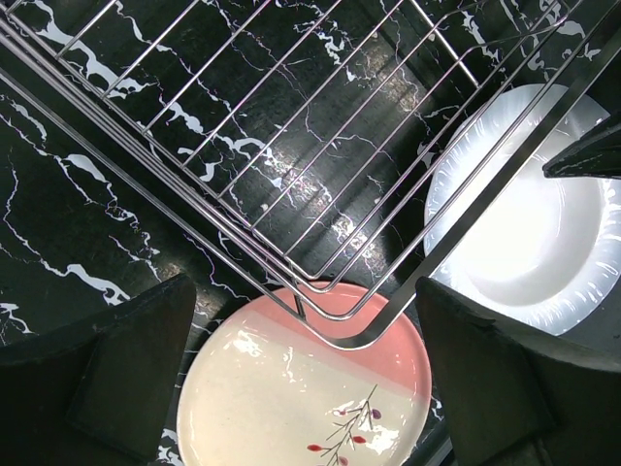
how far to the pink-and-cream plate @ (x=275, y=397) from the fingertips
Roughly 18.6 cm.

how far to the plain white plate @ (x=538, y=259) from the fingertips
Roughly 27.3 cm.

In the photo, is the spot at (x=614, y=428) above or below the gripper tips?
Below.

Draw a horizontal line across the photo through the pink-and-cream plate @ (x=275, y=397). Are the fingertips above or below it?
Above.

